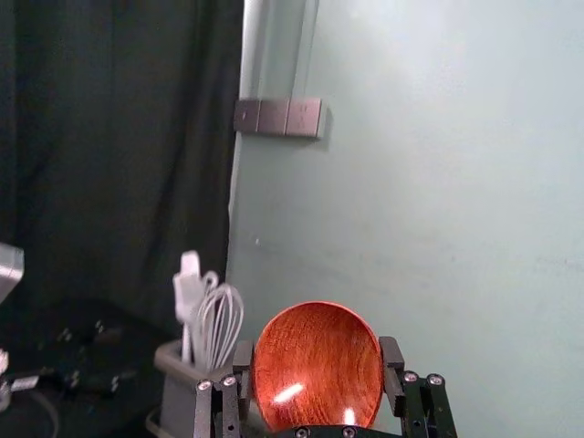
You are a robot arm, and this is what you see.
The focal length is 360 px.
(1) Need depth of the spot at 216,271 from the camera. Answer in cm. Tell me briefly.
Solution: The depth of the spot at 216,271 is 101.3 cm.
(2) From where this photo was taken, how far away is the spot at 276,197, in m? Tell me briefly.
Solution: The spot at 276,197 sits 0.969 m from the camera.
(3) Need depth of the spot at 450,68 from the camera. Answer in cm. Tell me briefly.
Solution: The estimated depth of the spot at 450,68 from the camera is 74.2 cm.
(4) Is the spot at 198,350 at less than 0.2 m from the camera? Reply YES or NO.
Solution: NO
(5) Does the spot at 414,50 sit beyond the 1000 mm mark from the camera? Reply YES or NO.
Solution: NO
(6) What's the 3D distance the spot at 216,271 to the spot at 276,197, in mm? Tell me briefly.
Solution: The spot at 216,271 and the spot at 276,197 sit about 270 mm from each other.
